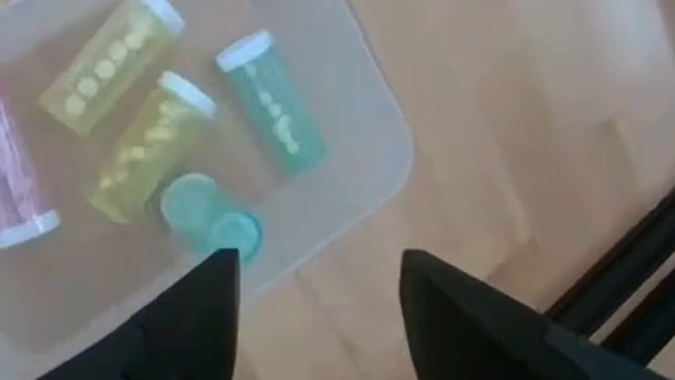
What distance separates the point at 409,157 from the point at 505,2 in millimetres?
154

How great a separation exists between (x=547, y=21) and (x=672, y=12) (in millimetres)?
116

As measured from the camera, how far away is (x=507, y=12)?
32.1 centimetres

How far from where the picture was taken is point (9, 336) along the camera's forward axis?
0.699 ft

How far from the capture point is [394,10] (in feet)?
0.934

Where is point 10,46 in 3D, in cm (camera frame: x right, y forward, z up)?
(-13.1, 20.1, 5.8)

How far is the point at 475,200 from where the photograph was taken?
32.5cm

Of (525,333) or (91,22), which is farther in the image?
(91,22)

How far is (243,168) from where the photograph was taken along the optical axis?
0.254m

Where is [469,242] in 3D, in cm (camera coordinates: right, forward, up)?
(7.6, 32.7, -3.0)

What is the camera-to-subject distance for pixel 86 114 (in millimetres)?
214

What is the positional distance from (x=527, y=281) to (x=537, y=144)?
0.085 m

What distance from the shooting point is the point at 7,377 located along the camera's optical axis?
0.214 metres

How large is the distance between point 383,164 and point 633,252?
243 millimetres

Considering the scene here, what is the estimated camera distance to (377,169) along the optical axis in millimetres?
225

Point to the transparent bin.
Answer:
(350,59)

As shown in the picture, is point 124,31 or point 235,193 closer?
point 124,31

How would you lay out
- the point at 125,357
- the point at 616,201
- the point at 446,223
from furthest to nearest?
the point at 616,201 > the point at 446,223 > the point at 125,357
